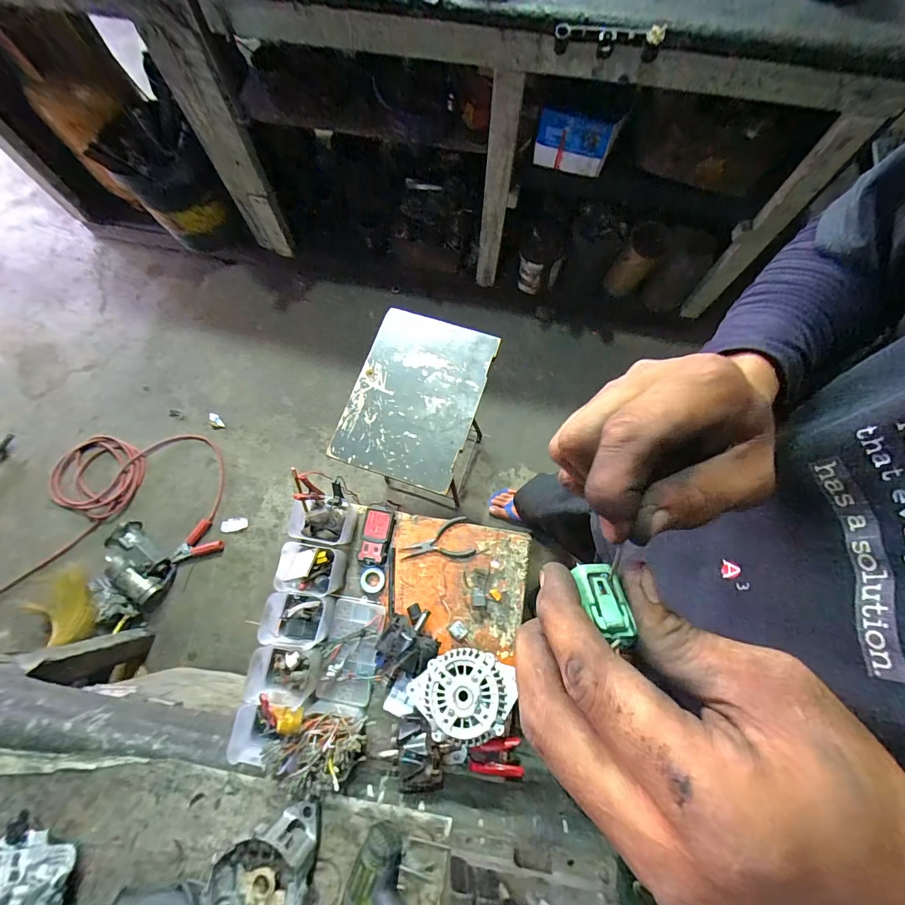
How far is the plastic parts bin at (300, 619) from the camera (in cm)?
73.5
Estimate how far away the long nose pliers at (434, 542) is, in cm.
80.8
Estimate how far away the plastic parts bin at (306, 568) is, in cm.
76.2
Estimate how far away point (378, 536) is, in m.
0.799
